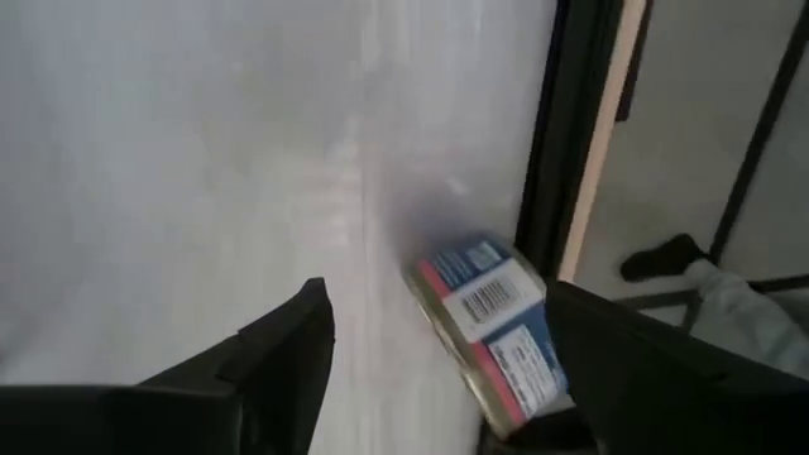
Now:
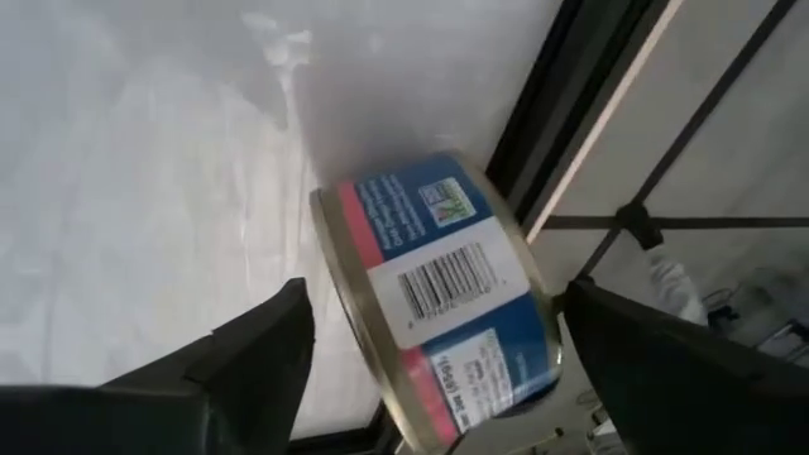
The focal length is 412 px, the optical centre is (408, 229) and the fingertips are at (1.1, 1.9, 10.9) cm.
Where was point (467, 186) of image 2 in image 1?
[495, 249]
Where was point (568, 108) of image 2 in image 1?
[556, 191]
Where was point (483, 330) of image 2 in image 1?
[518, 325]
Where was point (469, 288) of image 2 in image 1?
[504, 302]
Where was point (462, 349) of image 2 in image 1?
[507, 339]
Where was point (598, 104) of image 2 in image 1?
[574, 185]
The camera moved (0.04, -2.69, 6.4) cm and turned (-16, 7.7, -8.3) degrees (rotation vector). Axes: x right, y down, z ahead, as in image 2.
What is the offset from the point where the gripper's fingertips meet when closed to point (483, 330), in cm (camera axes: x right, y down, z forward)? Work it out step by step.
In image 1: (518, 325)
Lens distortion: small
With the camera's turn undone = (518, 325) rotated by (16, -7.7, 8.3) degrees = (452, 218)
Parallax in y = 218 − 330 = -112 px
Pixels from centre = 218 − 229 = -11 px
Depth = (focal length × move down − pixels from centre × move ahead) / parallax = (412 × (-2.69) − (-11) × 6.4) / (-112) = (-1108.28 − (-70.4)) / (-112) = -1037.88 / (-112) = 9.3 cm
Right of the camera = (x − centre x) × depth / focal length = (483 − 408) × 9.3 / 412 = 1.7 cm
Down from the camera = (y − centre y) × depth / focal length = (330 − 229) × 9.3 / 412 = 2.3 cm
From the fingertips = (right, down, depth) − fingertips = (1.7, 2.3, 9.3) − (1.1, 1.9, 10.9) = (0.6, 0.4, -1.6) cm
Would closing now pinch that exact spot? yes
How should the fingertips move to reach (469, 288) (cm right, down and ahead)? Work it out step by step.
In image 1: (504, 302)
Lens distortion: small
With the camera's turn undone = (504, 302) rotated by (16, -7.7, 8.3) degrees = (443, 195)
Parallax in y = 195 − 288 = -93 px
Pixels from centre = 195 − 229 = -34 px
Depth = (focal length × move down − pixels from centre × move ahead) / parallax = (412 × (-2.69) − (-34) × 6.4) / (-93) = (-1108.28 − (-217.6)) / (-93) = -890.68 / (-93) = 9.6 cm
Right of the camera = (x − centre x) × depth / focal length = (469 − 408) × 9.6 / 412 = 1.4 cm
Down from the camera = (y − centre y) × depth / focal length = (288 − 229) × 9.6 / 412 = 1.4 cm
From the fingertips = (right, down, depth) − fingertips = (1.4, 1.4, 9.6) − (1.1, 1.9, 10.9) = (0.3, -0.5, -1.3) cm
Would closing now pinch that exact spot? yes
